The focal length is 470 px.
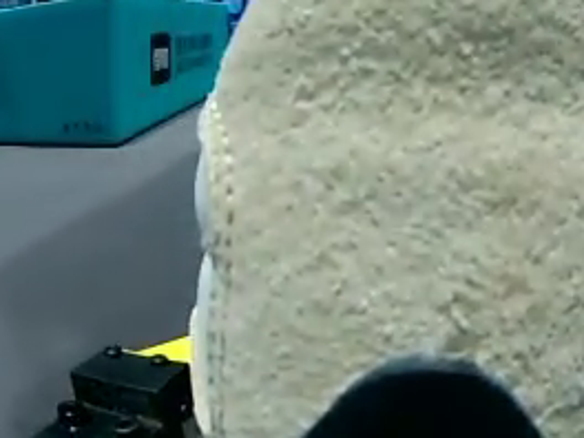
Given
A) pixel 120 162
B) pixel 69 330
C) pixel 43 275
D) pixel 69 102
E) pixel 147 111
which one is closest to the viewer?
pixel 69 330

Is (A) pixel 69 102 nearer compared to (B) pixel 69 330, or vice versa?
(B) pixel 69 330

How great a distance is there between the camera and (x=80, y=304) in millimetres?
191

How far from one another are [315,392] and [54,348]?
14.9cm

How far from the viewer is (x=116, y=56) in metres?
0.396

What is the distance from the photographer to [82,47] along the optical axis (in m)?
0.388

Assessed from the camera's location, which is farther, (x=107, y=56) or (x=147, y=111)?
(x=147, y=111)

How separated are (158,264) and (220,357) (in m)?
0.174

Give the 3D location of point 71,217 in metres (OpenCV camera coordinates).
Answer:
(-0.142, 0.003, 0.275)

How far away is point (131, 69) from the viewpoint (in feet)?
1.411

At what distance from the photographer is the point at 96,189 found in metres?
0.324

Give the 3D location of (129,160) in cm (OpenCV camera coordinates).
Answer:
(-14.3, -4.5, 38.8)

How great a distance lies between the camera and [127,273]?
0.216m

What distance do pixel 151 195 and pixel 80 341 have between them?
0.156 m

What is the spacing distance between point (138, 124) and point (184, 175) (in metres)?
0.149

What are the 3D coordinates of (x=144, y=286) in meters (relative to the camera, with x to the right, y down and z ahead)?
(-0.068, 0.031, 0.205)

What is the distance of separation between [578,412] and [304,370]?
3.5cm

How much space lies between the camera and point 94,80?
15.78 inches

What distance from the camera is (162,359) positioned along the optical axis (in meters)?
0.087

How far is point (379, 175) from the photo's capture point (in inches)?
2.04

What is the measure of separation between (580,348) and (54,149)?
47.3 centimetres

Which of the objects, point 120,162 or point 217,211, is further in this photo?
point 120,162

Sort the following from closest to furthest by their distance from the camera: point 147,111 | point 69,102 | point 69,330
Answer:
point 69,330, point 69,102, point 147,111
